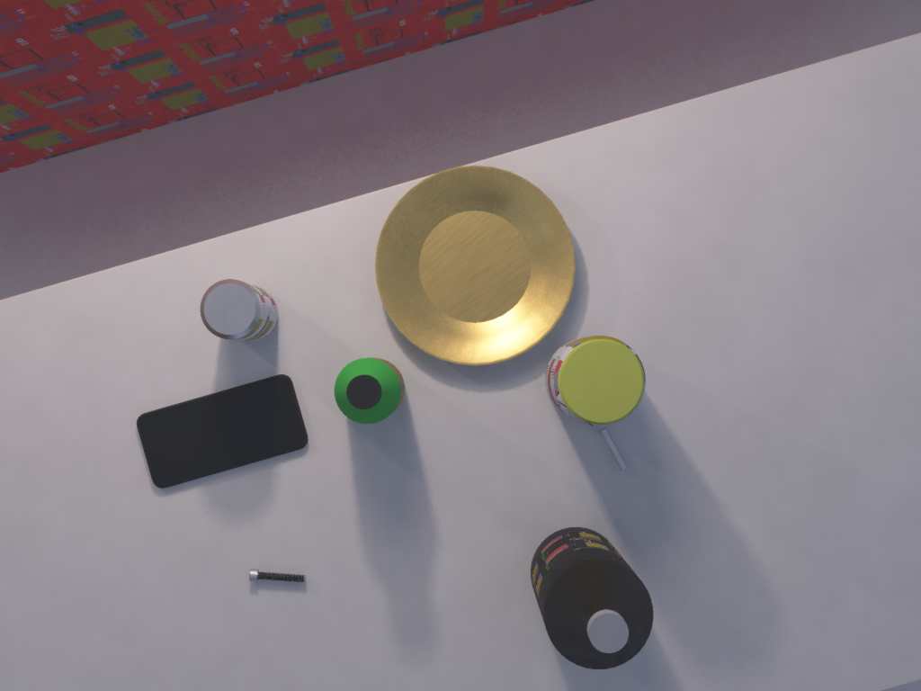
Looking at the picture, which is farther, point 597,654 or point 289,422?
point 289,422

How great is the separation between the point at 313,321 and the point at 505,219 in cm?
21.0

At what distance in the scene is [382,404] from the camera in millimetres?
1286

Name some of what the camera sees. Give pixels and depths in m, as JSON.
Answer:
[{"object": "bolt", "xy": [274, 576], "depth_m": 1.402}, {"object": "phone", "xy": [222, 431], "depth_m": 1.404}]

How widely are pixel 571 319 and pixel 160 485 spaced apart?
425mm

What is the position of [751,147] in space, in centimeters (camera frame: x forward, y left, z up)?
(141.4, -28.1, 19.2)

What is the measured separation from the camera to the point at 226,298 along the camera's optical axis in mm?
1279

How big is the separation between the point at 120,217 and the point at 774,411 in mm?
1184

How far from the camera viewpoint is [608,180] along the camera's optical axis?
55.67 inches

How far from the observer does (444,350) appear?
1392mm

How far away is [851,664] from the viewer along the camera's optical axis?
55.52 inches

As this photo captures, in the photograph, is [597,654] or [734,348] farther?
[734,348]

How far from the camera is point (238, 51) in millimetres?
1916

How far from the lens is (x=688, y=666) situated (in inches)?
55.51

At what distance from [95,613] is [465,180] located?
547mm

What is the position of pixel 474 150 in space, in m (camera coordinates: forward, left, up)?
(2.228, -0.021, 0.296)

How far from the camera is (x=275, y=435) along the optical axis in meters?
1.404
